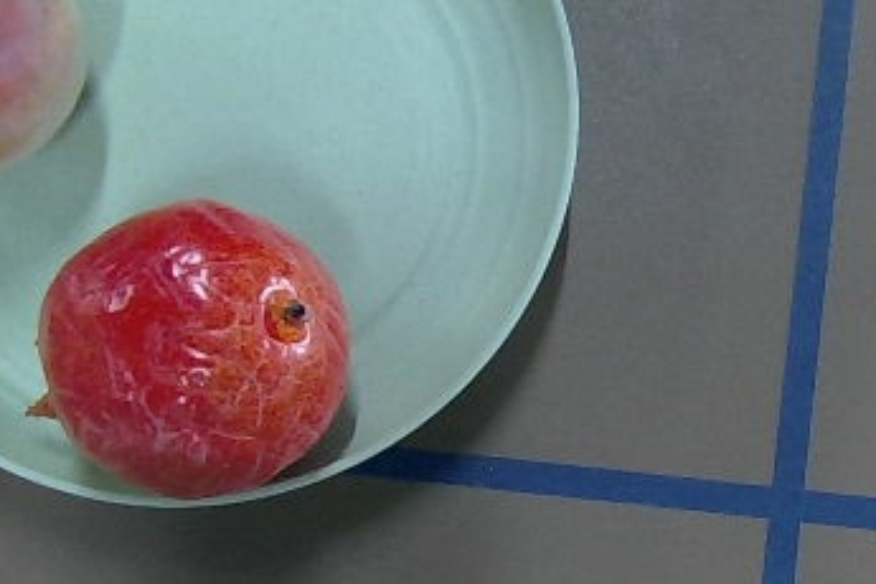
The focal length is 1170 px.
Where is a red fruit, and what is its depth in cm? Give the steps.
Position in the image: (194, 328)
Edges: (56, 279), (333, 418)
Apparent span = √((333 - 56)² + (418 - 279)²) = 310 px
Actual span ≈ 7.8 cm
Distance = focal length · actual span / apparent span = 1170 · 7.8 / 310 = 29.4 cm
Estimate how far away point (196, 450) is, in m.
0.30
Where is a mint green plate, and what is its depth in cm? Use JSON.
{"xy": [331, 36], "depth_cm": 37.0}
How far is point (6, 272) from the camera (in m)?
0.36
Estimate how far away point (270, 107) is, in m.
0.37
